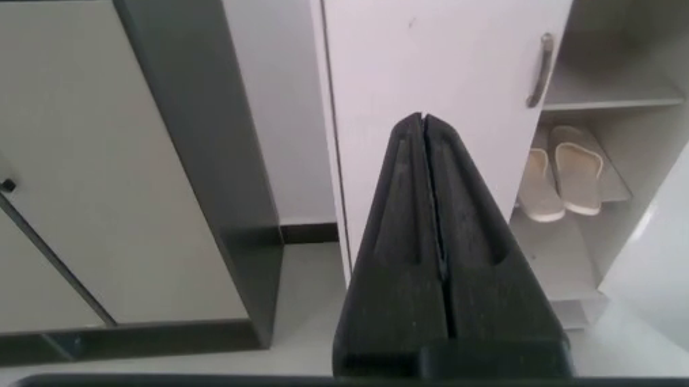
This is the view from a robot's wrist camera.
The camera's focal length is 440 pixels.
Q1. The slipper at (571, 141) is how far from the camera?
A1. 81.6 cm

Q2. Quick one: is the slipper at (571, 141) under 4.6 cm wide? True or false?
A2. false

